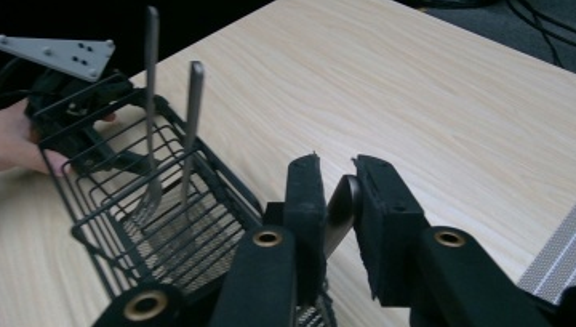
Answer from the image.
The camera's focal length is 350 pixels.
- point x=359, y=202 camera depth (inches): 3.7
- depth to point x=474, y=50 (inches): 16.8
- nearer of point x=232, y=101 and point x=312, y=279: point x=312, y=279
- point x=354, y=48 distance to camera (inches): 18.3
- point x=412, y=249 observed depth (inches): 3.0
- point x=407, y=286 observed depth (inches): 3.1
